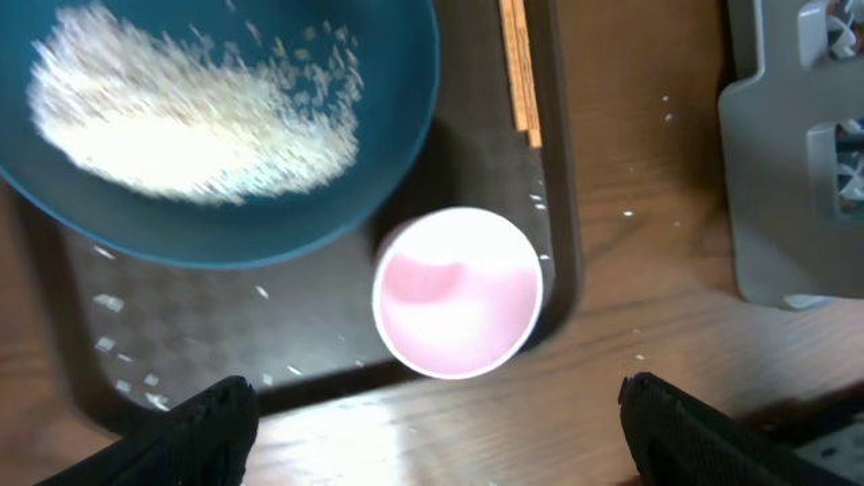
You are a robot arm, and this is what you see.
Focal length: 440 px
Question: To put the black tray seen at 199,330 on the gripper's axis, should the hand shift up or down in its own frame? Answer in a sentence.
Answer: To aim directly at the black tray seen at 199,330, the end effector must shift, in its own frame, down.

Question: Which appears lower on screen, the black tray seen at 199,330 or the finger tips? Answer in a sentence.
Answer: The finger tips are lower in the photo.

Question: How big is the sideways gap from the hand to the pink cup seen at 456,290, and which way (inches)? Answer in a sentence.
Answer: Lining my fingers up with the pink cup seen at 456,290 takes a sideways move of 0.5 inches to the right.

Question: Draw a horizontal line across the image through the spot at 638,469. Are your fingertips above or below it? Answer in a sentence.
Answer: The fingertips appear above the spot at 638,469 in the image.

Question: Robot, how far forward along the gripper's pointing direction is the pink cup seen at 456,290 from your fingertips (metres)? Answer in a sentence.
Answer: The approach depth from the fingertips to the pink cup seen at 456,290 is about 0.158 metres.

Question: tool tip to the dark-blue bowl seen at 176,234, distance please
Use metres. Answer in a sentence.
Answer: The dark-blue bowl seen at 176,234 lies roughly 0.170 metres from the fingertips.

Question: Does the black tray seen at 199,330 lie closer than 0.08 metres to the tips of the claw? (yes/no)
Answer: no

